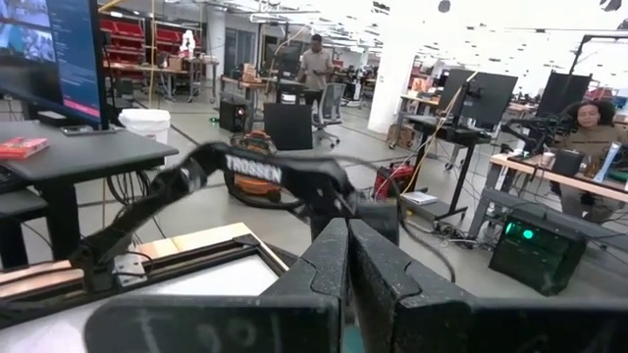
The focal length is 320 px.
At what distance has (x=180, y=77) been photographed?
627.6 centimetres

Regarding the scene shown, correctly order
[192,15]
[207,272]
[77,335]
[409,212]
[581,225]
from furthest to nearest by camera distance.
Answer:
1. [192,15]
2. [409,212]
3. [581,225]
4. [207,272]
5. [77,335]

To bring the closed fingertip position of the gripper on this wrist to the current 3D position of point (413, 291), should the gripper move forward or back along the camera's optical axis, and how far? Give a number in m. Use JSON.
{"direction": "back", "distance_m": 0.050}

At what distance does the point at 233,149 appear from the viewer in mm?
495

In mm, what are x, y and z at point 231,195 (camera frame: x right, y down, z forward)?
(-963, 198, 3561)

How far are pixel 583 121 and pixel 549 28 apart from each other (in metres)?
2.729

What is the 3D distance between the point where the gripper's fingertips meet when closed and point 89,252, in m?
0.719

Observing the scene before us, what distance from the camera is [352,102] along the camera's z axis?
658.1cm

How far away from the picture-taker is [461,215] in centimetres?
374.5

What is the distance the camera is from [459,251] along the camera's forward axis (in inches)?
128.56

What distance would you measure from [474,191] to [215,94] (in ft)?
16.518

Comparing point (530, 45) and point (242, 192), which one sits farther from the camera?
point (530, 45)

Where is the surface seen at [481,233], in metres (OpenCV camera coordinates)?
(1.845, 0.626, 3.524)

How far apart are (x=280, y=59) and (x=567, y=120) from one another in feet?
14.784

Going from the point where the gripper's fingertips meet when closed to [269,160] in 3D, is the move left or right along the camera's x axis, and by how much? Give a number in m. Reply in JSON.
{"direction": "left", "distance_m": 0.082}

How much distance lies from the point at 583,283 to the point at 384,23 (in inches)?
193.74

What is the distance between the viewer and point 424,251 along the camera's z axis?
3.119 meters

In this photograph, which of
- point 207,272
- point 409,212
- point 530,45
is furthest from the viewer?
point 530,45

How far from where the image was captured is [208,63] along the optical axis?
611.0cm

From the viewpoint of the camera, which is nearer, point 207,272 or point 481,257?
point 207,272

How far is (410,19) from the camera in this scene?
18.247ft

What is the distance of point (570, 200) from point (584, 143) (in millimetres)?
543

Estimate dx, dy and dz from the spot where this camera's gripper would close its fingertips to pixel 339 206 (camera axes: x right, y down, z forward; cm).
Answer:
(2.1, 2.2, 34.4)

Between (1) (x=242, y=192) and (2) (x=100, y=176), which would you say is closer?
(2) (x=100, y=176)

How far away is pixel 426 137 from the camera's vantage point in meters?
3.543

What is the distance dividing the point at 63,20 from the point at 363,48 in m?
5.788

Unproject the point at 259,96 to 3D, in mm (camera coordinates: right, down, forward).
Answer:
(-1074, -1533, 5948)
